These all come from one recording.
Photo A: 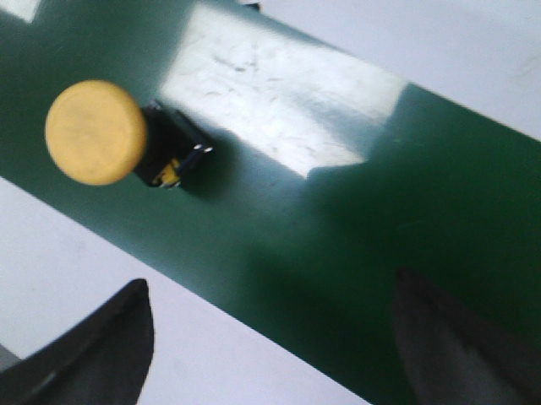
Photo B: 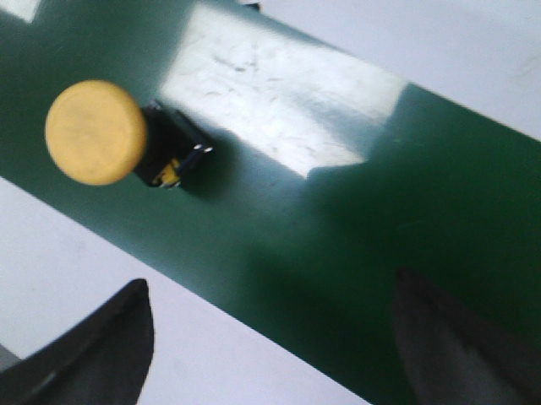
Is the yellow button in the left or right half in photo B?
left

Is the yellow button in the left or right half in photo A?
left

